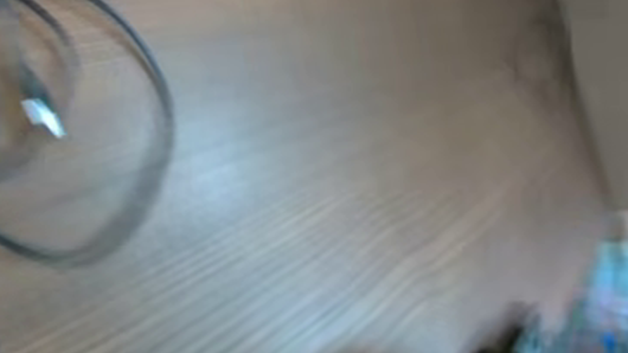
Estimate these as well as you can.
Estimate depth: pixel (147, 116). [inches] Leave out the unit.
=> 11.9
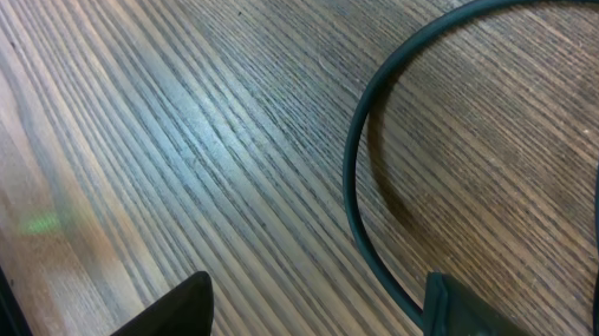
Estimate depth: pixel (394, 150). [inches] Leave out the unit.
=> 4.6
